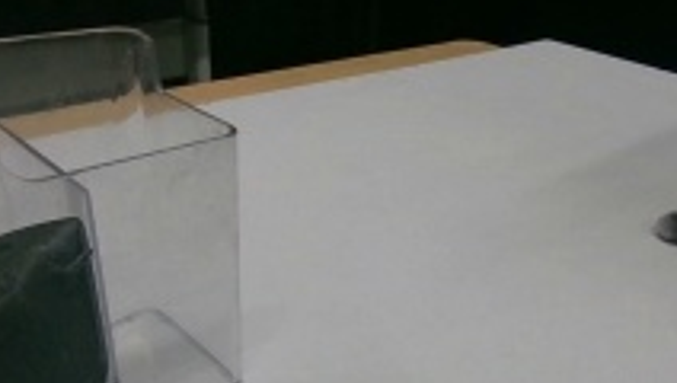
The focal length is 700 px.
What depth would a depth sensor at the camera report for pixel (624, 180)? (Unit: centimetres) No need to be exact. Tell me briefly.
Pixel (624, 180) appears at a camera distance of 40 centimetres.
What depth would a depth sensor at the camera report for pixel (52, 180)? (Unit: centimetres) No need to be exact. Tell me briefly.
Pixel (52, 180) appears at a camera distance of 16 centimetres.
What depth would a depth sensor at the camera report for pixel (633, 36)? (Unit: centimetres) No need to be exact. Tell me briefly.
Pixel (633, 36) appears at a camera distance of 112 centimetres.
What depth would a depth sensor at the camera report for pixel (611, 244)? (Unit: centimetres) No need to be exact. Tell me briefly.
Pixel (611, 244) appears at a camera distance of 32 centimetres.
